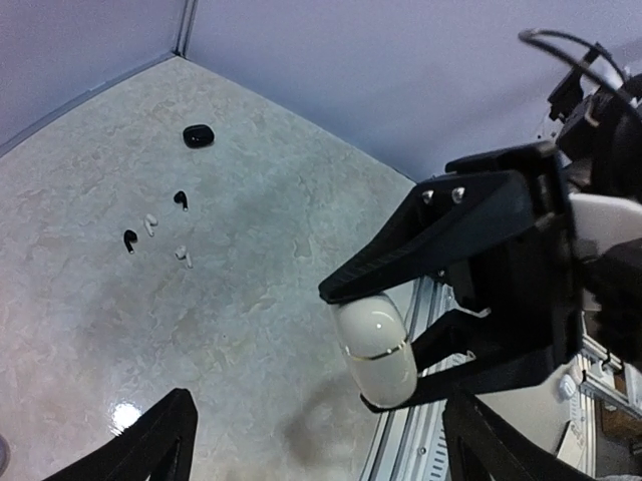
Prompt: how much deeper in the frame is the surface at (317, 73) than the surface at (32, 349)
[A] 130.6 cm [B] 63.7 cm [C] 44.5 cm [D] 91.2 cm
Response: [C] 44.5 cm

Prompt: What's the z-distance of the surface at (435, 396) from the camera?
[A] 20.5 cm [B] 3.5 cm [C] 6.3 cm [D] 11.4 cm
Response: [D] 11.4 cm

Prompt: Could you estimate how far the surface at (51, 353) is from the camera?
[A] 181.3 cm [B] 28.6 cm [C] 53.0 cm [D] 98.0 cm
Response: [B] 28.6 cm

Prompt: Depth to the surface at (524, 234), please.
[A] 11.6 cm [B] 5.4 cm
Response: [A] 11.6 cm

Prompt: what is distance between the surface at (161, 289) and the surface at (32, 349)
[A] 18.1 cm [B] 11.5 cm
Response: [A] 18.1 cm

